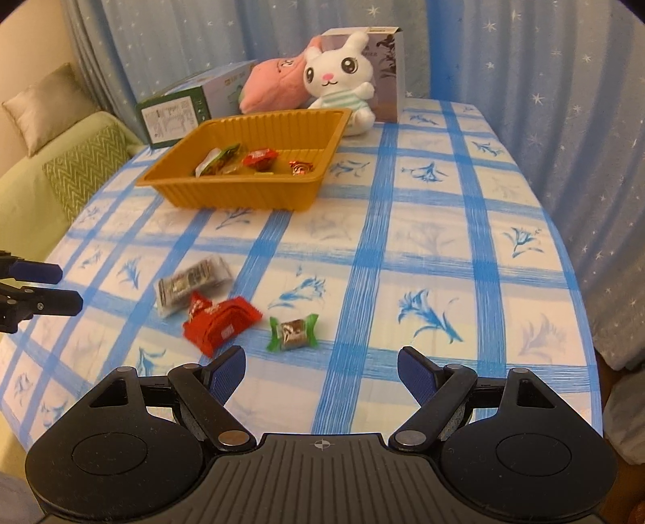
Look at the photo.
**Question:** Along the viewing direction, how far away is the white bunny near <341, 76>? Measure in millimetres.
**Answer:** Roughly 398 millimetres

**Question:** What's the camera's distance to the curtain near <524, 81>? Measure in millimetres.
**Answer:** Roughly 443 millimetres

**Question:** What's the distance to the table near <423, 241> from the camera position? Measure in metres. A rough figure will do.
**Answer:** Roughly 0.31 metres

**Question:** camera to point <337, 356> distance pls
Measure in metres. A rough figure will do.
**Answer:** Roughly 0.24 metres

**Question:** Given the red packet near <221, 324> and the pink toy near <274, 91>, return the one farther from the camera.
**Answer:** The pink toy

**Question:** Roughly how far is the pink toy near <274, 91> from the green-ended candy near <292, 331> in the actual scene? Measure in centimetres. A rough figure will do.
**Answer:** Roughly 49 centimetres

